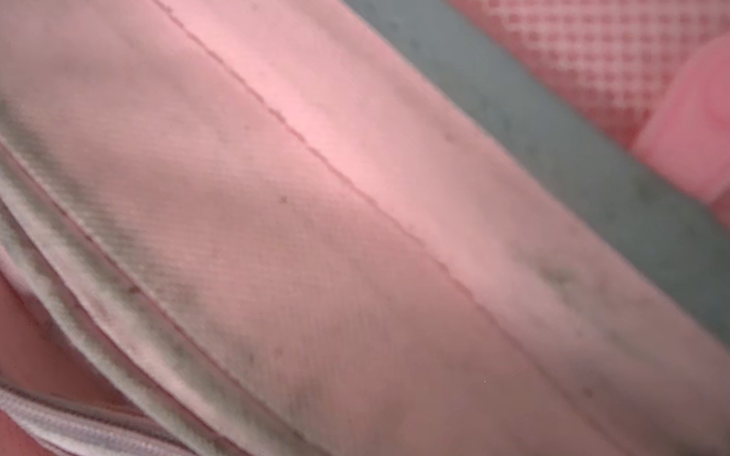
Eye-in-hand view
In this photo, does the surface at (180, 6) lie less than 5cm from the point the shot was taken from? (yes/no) No.
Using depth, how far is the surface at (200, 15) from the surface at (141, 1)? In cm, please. 1.5cm.
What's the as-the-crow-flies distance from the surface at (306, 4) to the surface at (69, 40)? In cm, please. 5.4cm.
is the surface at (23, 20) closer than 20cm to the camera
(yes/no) Yes.
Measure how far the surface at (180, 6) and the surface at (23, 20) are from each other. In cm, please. 3.9cm.
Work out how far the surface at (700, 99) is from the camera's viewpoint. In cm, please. 8.2cm.
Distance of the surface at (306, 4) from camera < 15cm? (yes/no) Yes.
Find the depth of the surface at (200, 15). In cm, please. 9.5cm.
